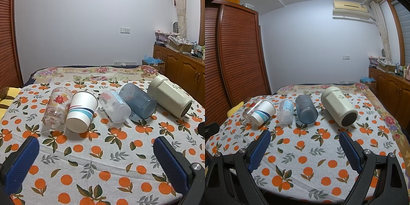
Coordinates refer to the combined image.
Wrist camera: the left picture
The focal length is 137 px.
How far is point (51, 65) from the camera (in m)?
2.274
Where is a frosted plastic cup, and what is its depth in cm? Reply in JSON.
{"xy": [114, 108], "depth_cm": 32.4}
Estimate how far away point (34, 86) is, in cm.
51.0
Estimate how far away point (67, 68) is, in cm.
148.7
